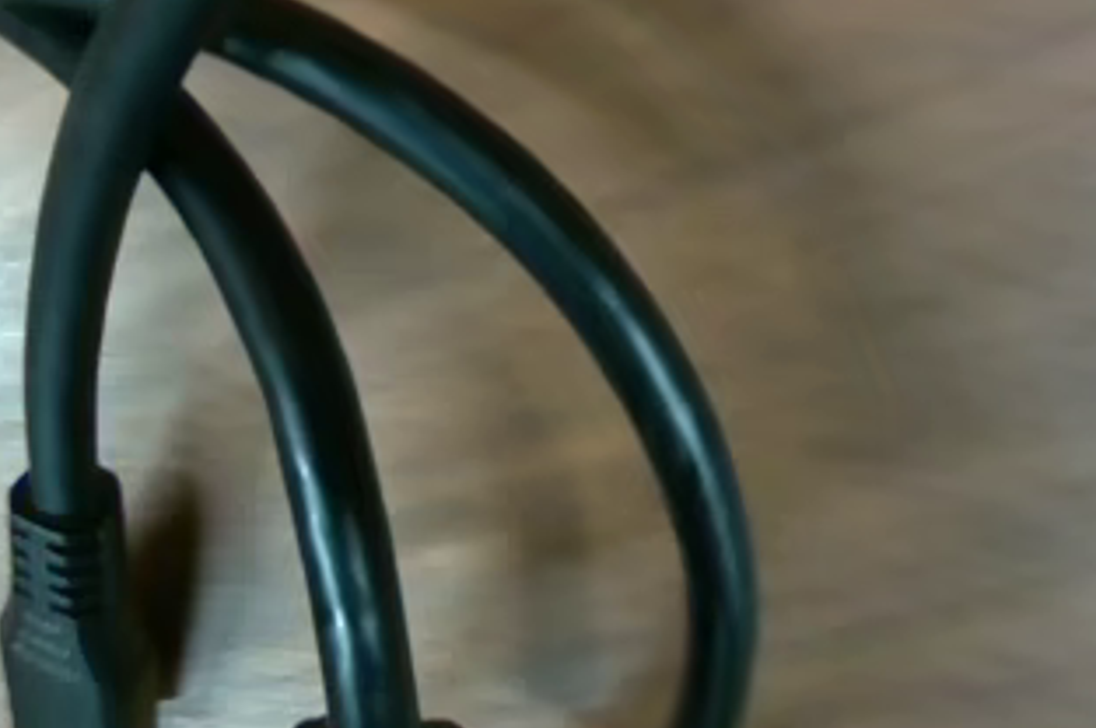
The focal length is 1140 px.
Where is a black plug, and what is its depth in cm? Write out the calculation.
Position in the image: (71, 638)
Endpoints: (0, 634), (140, 628)
Apparent size = √((140 − 0)² + (634 − 628)²) = 140 px
True size ≈ 1.3 cm
Distance = focal length × true size ÷ apparent size = 1140 × 1.3 ÷ 140 = 10.6 cm
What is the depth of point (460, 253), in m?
0.10
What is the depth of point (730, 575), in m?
0.10
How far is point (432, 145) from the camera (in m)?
0.09
